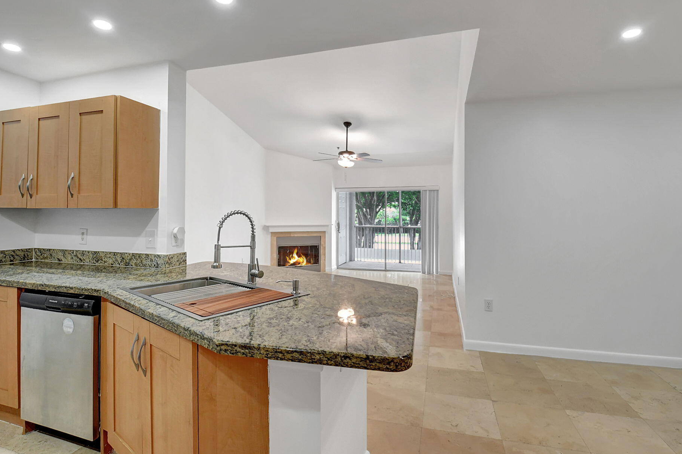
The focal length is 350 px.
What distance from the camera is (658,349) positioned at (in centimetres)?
290

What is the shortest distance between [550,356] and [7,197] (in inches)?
177

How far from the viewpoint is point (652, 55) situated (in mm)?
2322

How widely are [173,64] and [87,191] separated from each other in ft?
3.53

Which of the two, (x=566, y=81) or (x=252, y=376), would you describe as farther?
(x=566, y=81)

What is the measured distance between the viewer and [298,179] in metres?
6.93

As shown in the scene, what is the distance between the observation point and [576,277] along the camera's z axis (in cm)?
303

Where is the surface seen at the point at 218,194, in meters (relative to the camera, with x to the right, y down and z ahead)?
(-1.61, -0.43, 4.63)

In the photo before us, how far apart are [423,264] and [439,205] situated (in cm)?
136

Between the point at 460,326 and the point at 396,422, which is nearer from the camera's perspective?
the point at 396,422

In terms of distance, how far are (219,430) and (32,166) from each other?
97.4 inches

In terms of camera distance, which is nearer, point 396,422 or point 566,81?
point 396,422

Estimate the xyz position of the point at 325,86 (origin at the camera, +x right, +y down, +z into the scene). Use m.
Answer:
(-0.17, -1.57, 3.94)

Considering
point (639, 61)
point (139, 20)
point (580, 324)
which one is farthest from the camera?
point (580, 324)

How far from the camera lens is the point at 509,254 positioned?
3162 mm

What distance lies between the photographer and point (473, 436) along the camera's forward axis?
196cm

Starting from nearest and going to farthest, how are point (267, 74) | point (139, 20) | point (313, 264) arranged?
point (139, 20) < point (267, 74) < point (313, 264)

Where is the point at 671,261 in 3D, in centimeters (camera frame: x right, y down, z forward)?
(271, 28, 286)

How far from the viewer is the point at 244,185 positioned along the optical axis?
18.0 feet

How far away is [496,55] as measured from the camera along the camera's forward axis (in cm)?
229

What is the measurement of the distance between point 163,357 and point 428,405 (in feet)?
5.63

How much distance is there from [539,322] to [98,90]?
4110mm

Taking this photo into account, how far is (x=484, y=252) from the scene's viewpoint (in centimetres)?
321
